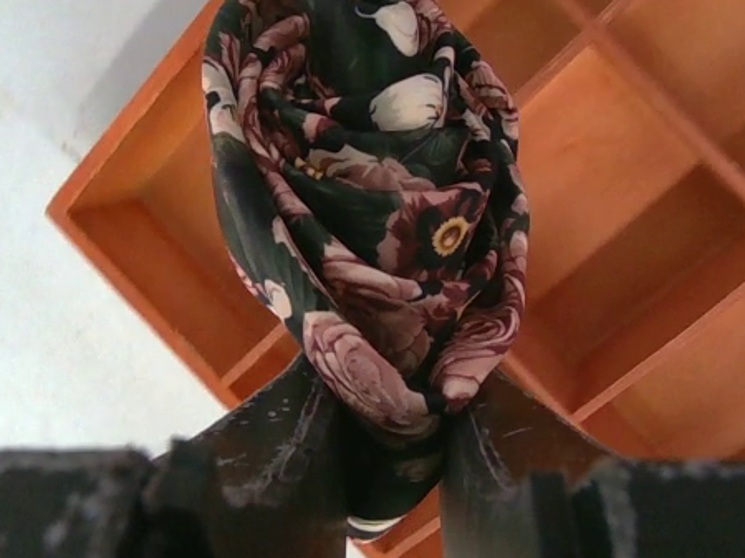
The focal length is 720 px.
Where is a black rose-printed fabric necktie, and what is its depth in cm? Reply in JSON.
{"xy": [361, 111], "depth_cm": 11.8}
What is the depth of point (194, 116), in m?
0.28
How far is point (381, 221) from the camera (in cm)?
10.6
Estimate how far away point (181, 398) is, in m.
0.31
